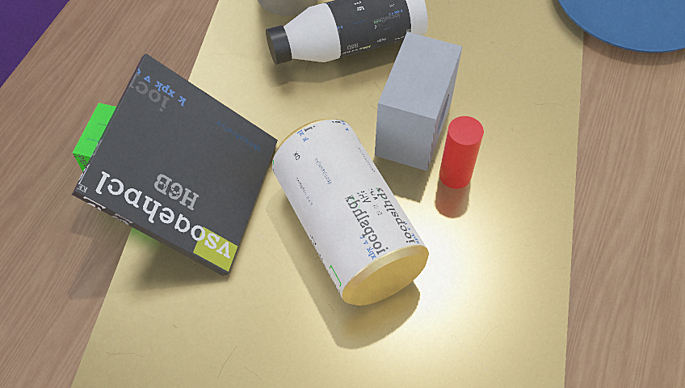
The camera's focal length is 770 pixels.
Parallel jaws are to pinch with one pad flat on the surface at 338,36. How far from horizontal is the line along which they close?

Approximately 34 degrees.

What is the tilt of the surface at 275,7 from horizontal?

Approximately 84 degrees.

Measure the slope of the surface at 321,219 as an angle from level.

Approximately 48 degrees.

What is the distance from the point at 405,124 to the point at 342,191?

Approximately 3 inches.

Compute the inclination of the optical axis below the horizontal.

Approximately 60 degrees.

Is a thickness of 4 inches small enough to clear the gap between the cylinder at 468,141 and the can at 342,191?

No.

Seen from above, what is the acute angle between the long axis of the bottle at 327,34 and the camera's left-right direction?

Approximately 20 degrees.

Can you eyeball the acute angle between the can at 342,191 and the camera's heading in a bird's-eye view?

Approximately 27 degrees.

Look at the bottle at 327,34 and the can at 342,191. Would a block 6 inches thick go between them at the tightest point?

No.

